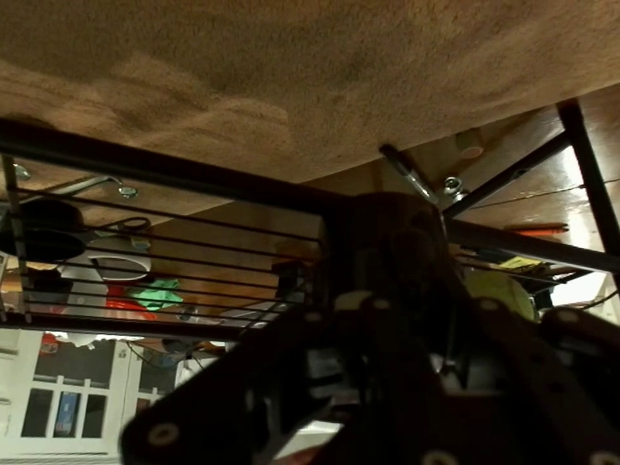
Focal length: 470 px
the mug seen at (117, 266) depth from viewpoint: 62 cm
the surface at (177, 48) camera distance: 32 cm
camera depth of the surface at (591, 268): 32 cm
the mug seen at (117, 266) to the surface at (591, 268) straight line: 53 cm
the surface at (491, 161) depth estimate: 47 cm
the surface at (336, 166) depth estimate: 46 cm
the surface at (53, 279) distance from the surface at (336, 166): 41 cm
